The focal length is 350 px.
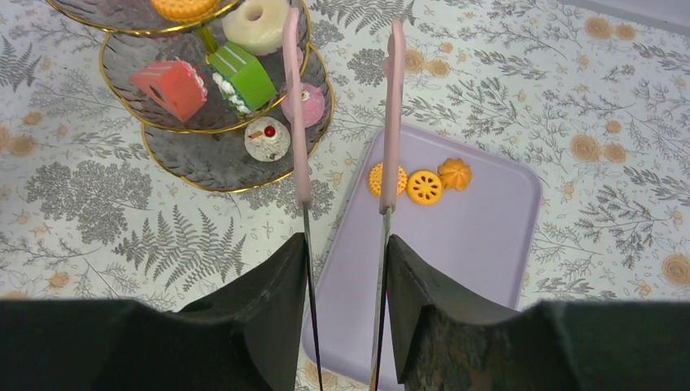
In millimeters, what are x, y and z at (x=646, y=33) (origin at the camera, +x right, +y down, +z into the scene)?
(442, -246, 517)

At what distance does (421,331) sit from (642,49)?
0.649m

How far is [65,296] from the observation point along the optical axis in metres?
0.399

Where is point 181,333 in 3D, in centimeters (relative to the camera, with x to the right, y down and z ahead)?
(-2.1, 1.7, 4.3)

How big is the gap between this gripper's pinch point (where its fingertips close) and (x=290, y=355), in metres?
0.056

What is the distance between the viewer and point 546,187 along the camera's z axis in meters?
0.449

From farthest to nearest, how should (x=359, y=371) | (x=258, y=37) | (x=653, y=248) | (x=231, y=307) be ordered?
(x=653, y=248), (x=359, y=371), (x=258, y=37), (x=231, y=307)

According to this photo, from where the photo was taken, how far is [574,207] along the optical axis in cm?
44.2

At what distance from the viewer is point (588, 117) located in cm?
47.7

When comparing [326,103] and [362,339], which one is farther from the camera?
[326,103]

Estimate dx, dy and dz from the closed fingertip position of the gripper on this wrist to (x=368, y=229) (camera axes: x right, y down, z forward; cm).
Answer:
(2.5, 1.8, 27.6)

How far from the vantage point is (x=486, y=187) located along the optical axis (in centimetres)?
44.4

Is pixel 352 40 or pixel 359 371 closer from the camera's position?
pixel 359 371

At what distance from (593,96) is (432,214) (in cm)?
29.4

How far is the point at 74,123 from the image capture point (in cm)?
45.6

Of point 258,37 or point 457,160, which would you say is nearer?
point 258,37

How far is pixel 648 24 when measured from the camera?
1.711ft

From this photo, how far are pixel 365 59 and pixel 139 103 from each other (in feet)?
0.970

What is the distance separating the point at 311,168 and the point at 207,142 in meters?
0.139

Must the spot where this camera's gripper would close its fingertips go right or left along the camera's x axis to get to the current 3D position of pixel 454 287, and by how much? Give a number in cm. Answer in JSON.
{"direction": "right", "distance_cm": 2.7}

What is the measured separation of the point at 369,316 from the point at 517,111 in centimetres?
33.6

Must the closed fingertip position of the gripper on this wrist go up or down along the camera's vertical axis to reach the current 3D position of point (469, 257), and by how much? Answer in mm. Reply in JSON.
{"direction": "down", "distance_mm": 50}

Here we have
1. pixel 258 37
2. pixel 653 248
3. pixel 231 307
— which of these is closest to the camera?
pixel 231 307

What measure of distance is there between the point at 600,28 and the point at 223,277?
0.634 m

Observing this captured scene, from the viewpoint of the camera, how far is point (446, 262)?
0.417 m

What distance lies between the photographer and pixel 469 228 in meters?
0.429

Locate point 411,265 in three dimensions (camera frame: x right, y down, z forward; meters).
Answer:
(0.019, 0.020, 0.104)
